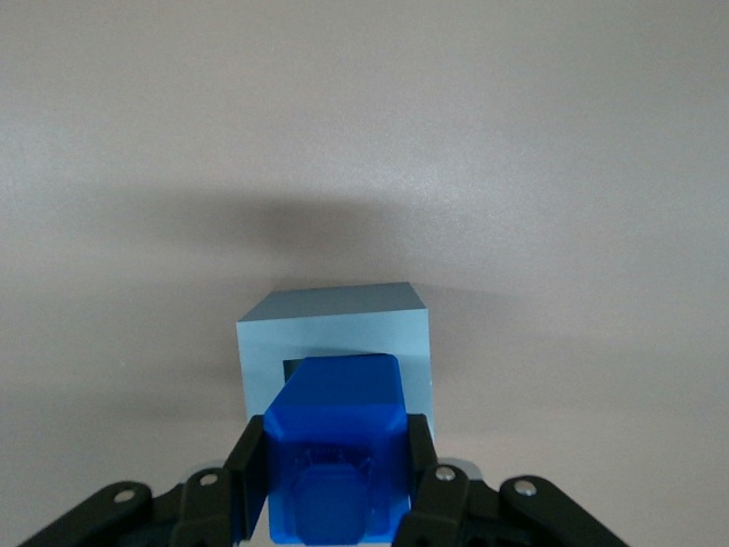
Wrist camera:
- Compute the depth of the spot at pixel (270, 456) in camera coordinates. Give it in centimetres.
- 13.6 cm.
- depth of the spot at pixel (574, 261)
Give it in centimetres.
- 28.2 cm.
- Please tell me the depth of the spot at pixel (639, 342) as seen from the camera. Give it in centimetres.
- 28.9 cm.
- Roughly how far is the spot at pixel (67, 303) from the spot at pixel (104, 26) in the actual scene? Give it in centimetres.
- 17.2 cm.
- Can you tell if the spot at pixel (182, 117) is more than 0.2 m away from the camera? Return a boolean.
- True
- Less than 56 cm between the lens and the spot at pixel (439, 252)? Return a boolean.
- True
